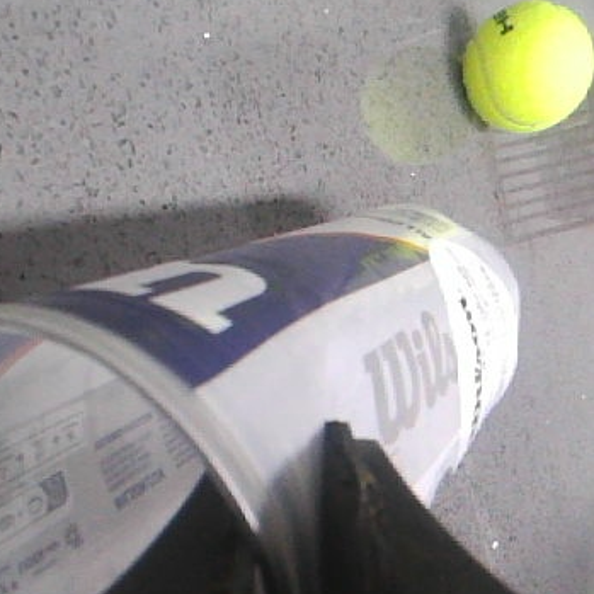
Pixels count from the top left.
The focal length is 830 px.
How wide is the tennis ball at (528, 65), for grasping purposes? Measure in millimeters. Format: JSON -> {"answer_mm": 64}
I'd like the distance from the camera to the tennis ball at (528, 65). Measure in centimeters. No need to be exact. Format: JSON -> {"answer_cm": 40}
